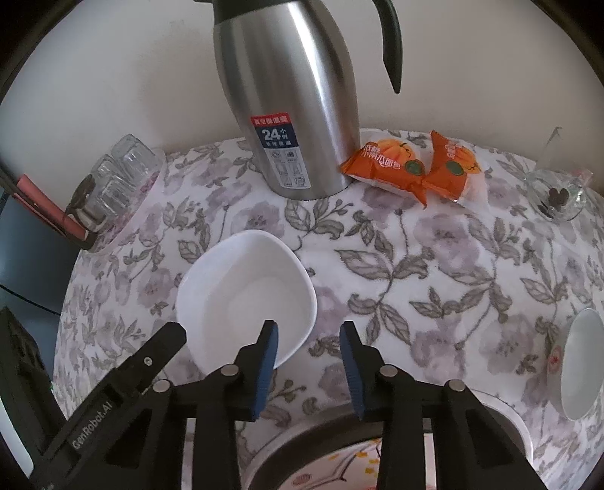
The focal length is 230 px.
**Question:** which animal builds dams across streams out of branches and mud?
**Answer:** beavers build dams out of branches and mud.

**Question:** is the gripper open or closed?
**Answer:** open

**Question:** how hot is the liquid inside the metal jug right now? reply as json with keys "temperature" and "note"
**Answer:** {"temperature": null, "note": "can't tell from the photo"}

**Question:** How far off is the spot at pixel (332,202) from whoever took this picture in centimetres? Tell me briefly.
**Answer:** Roughly 25.3 centimeters from the viewpoint.

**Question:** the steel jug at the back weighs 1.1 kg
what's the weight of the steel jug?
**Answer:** 1.1 kg

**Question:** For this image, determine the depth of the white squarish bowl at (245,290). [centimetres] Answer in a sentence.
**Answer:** It's about 22.9 centimeters away.

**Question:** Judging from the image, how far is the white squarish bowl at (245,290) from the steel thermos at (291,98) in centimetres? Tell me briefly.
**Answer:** Around 18.4 centimeters.

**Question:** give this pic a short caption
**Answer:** robot gripper over a floral tablecloth

